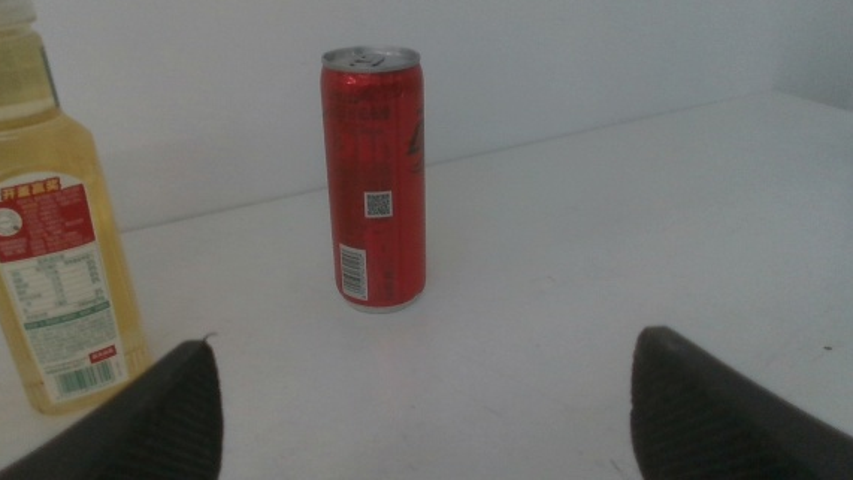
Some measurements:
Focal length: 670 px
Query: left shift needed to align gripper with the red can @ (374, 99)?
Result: Yes.
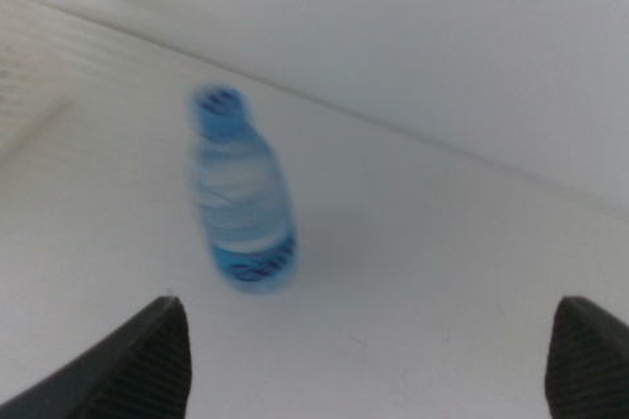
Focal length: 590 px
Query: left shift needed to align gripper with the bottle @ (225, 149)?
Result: Yes.
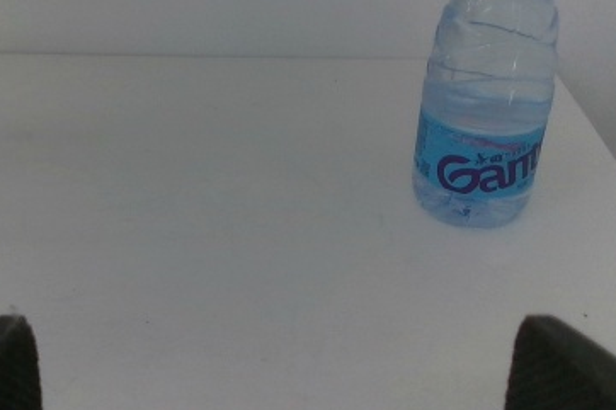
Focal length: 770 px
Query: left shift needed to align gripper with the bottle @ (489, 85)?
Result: No.
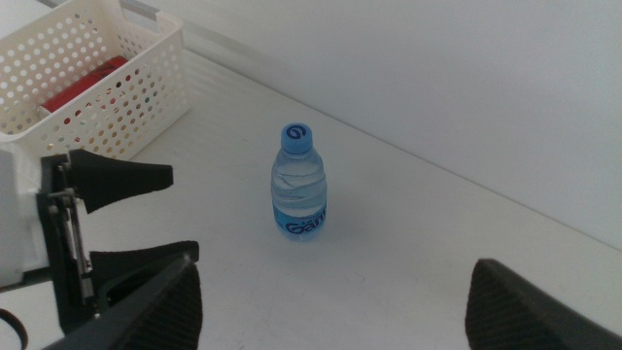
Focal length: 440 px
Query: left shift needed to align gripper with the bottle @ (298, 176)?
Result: Yes.
